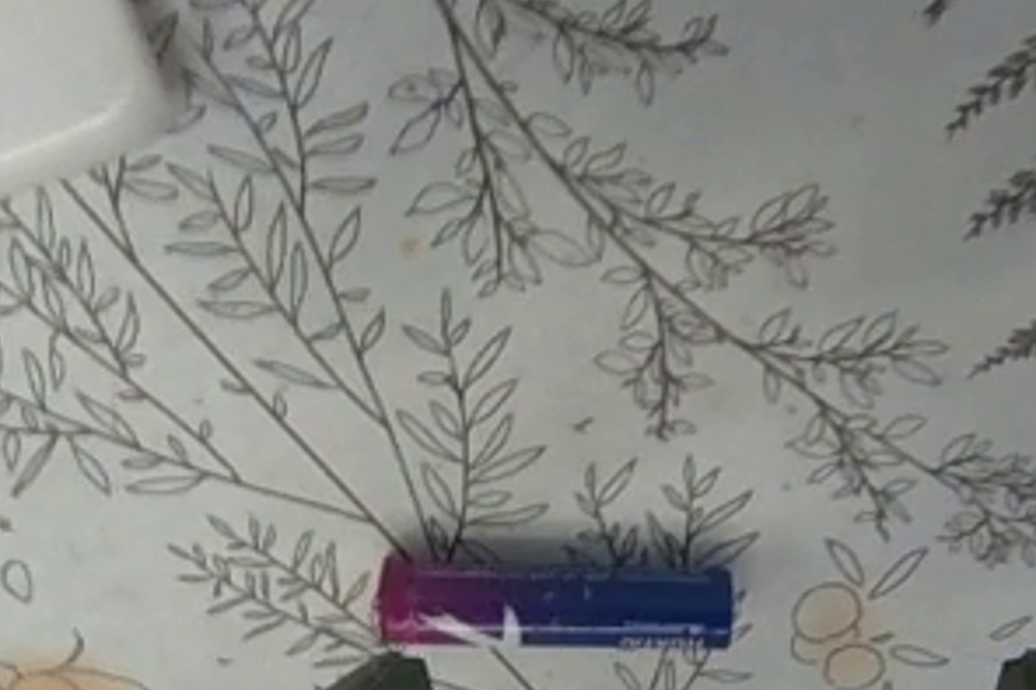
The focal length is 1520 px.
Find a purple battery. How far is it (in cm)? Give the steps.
Position in the image: (439, 604)
Endpoints: (376, 600), (733, 609)
Apparent size = √((733 - 376)² + (609 - 600)²) = 357 px
True size ≈ 4.4 cm
Distance from the camera = focal length × true size / apparent size = 1520 × 4.4 / 357 = 18.7 cm
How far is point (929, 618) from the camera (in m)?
0.202
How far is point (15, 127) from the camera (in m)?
0.151
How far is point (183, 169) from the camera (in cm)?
15.8
